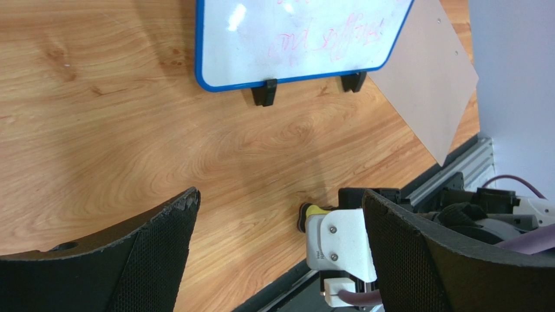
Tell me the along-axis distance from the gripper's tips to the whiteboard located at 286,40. 18.6 cm
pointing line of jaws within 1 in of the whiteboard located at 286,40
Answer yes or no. yes
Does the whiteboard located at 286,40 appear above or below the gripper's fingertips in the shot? above
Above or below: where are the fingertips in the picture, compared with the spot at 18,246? above
